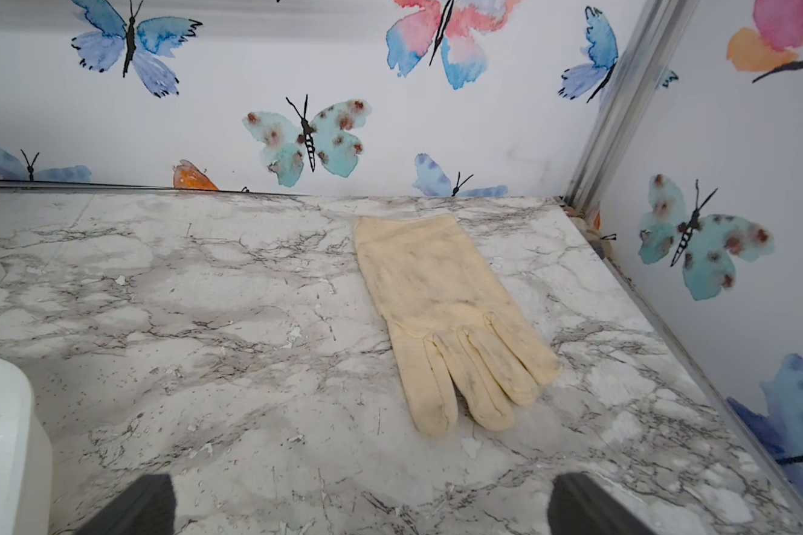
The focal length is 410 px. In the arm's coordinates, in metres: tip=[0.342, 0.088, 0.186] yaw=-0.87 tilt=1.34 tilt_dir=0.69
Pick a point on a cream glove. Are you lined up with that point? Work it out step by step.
Cream glove: pixel (463, 336)
Where the gripper would land, going straight down: below the image
Error right in the image ≈ 0.101 m
Error up in the image ≈ 0.196 m
Image right, in the arm's axes = (cos(yaw), sin(yaw)) = (cos(-0.87), sin(-0.87)) = (0.645, -0.764)
Image up, in the arm's axes = (-sin(yaw), cos(yaw)) = (0.764, 0.645)
Move = error right · image right + error up · image up = 0.101 · (0.645, -0.764) + 0.196 · (0.764, 0.645) = (0.215, 0.049) m
Target = tip + move = (0.342, 0.088) + (0.215, 0.049) = (0.557, 0.137) m
Length of the move = √(0.215² + 0.049²) = 0.221 m
Lined up (within 0.02 m)? 0.221 ≥ 0.02, so no
